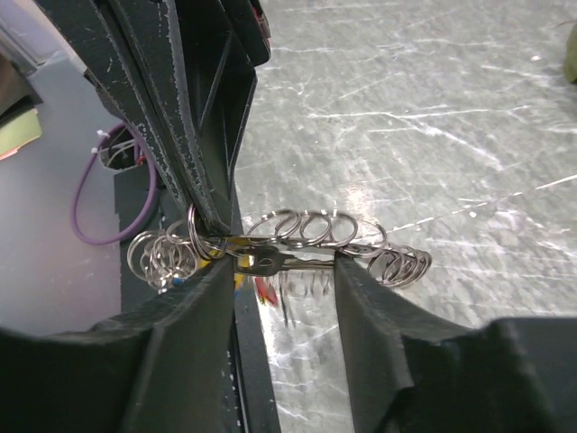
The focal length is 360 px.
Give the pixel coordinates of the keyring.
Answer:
(192, 236)

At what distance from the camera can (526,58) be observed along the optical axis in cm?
47.3

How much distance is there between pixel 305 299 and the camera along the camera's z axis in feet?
1.239

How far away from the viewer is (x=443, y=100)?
0.464 m

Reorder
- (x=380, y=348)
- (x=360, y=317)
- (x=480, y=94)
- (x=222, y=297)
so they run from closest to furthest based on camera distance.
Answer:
(x=380, y=348) → (x=360, y=317) → (x=222, y=297) → (x=480, y=94)

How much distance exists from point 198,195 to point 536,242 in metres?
0.374

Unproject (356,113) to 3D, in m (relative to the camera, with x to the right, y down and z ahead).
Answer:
(0.083, -0.137, 0.479)

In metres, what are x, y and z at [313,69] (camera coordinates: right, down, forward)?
(0.027, -0.219, 0.531)

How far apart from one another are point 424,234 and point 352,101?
8.48 inches

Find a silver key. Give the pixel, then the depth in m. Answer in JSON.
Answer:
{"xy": [284, 261], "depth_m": 0.156}

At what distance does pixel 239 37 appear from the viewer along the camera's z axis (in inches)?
5.83

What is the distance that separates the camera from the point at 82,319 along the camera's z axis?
407mm

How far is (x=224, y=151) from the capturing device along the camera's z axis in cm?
14.1

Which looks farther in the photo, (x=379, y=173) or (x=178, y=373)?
(x=379, y=173)

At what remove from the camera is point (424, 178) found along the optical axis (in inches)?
16.47

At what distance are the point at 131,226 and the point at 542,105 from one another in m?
0.533

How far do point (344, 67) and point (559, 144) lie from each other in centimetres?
29.4

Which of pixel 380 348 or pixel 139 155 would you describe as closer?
pixel 380 348

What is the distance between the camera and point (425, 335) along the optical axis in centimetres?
6.3
